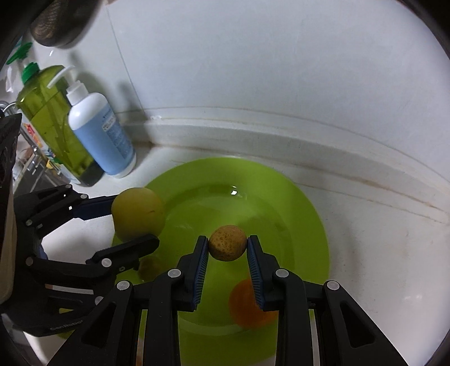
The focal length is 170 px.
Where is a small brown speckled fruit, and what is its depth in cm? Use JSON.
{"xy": [228, 246], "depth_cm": 11.0}
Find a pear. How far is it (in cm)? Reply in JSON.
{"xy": [138, 212], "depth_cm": 12.0}
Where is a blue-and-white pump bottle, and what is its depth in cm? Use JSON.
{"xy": [103, 135], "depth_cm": 16.6}
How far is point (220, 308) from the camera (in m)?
0.132
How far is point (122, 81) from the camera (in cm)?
17.8
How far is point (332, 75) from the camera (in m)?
0.115
